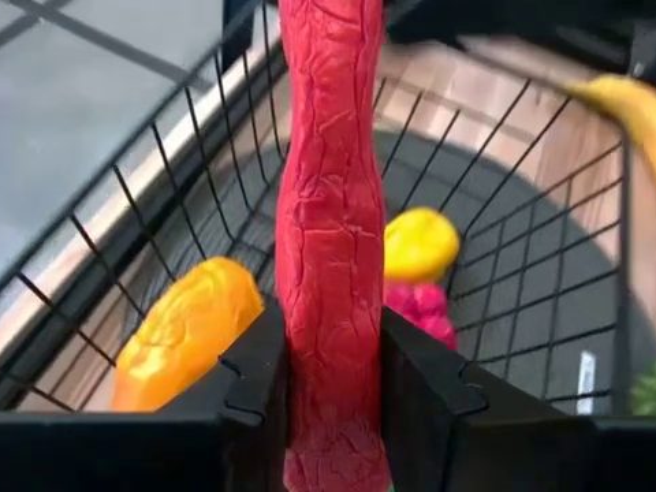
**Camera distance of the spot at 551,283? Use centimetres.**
34.3 centimetres.

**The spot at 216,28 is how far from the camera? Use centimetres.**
171.6 centimetres.

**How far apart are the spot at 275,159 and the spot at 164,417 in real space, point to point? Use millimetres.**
329 millimetres.

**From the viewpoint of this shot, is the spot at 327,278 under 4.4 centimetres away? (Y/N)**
N.

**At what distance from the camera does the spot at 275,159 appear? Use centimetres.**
35.2 centimetres.

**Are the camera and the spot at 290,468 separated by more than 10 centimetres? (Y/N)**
N.

